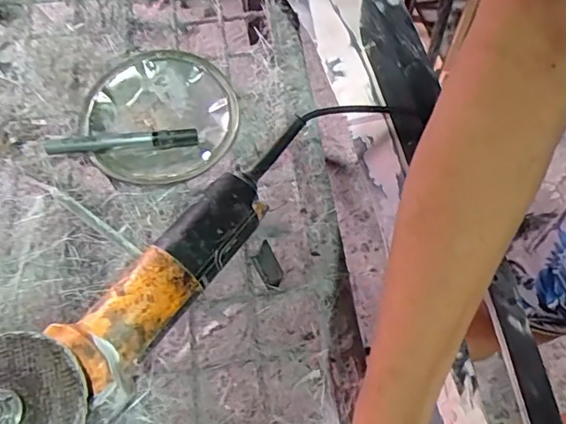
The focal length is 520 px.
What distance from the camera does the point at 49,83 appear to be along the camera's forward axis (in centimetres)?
53.8

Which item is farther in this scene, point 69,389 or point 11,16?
point 11,16

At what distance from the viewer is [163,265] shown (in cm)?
39.6

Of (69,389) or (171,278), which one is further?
(171,278)

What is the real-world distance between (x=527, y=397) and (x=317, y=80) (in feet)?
4.339

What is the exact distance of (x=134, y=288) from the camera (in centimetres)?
38.6

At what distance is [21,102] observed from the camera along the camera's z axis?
52.7 cm

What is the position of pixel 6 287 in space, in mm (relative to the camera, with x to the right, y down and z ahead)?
(-239, 65, 448)

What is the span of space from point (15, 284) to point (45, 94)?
20.5cm

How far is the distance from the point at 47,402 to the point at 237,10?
45.5 cm

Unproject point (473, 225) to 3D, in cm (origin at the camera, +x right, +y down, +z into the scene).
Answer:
(10.2, 0.7, 27.7)

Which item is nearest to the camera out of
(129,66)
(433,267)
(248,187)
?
(433,267)

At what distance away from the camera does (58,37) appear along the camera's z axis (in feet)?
1.893

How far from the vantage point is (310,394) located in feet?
1.344

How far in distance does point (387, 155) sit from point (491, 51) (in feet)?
0.632

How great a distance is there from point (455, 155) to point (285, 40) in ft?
1.147

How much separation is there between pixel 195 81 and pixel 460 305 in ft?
1.176

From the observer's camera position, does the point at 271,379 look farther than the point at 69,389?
Yes

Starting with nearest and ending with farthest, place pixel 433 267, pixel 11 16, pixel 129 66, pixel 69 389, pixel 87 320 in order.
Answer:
pixel 433 267 < pixel 69 389 < pixel 87 320 < pixel 129 66 < pixel 11 16

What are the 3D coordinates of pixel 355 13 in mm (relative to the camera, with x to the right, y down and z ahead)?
(72, -198, 517)

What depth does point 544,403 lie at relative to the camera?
36.2cm

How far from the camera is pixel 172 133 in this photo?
495 millimetres

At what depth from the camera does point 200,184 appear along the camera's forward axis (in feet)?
1.612
